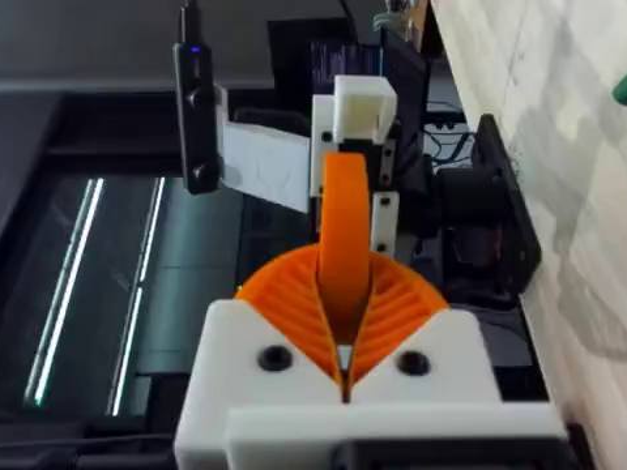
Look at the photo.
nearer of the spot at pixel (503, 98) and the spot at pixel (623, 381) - the spot at pixel (623, 381)
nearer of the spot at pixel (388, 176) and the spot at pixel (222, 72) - the spot at pixel (388, 176)
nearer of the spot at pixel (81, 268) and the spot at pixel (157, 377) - the spot at pixel (157, 377)
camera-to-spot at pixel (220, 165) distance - 16.3 inches
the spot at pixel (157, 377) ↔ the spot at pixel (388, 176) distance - 71.9 inches
